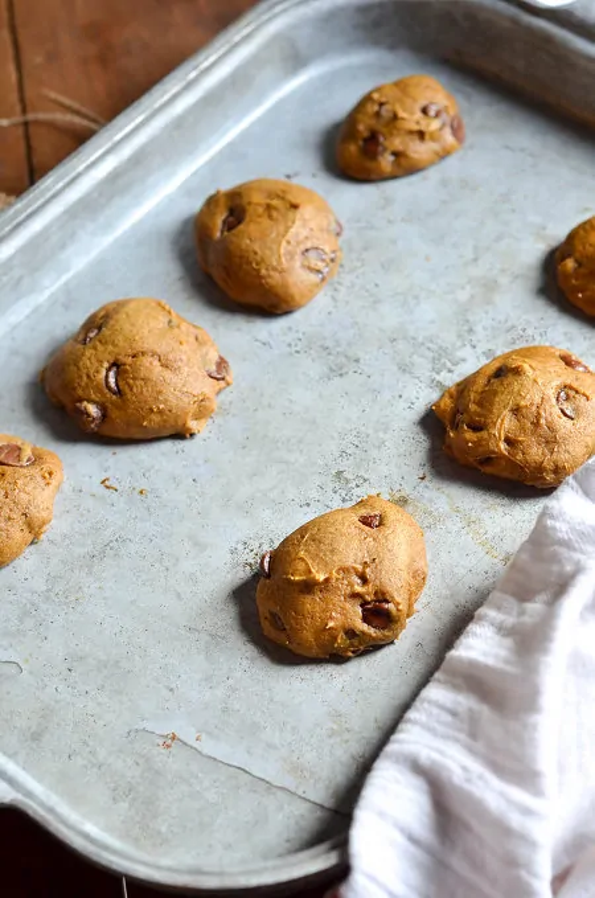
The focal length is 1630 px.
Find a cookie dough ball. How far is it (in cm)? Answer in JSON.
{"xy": [138, 373], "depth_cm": 46.6}
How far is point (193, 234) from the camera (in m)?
0.52
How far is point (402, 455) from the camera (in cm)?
47.0
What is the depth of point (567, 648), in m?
0.41
